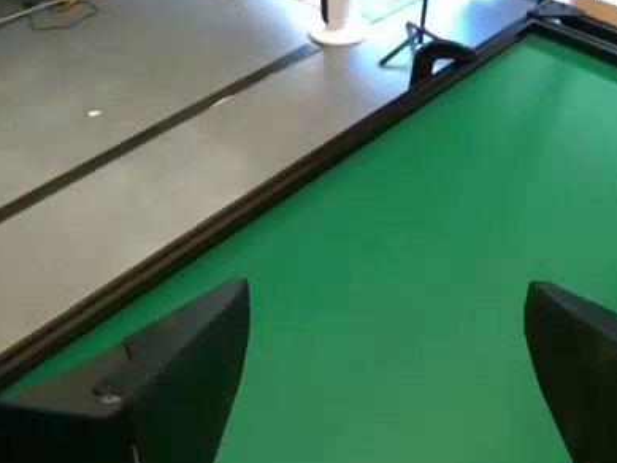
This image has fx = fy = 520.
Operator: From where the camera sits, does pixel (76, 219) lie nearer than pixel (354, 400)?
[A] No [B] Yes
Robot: [A]
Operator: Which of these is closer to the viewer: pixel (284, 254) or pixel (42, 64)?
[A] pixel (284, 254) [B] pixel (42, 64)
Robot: [A]
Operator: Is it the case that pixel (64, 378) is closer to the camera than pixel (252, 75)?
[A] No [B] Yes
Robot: [B]
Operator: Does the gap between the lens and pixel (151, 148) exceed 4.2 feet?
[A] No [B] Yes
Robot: [B]
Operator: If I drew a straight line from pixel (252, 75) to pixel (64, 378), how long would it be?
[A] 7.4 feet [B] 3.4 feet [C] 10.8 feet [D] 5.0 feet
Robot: [A]
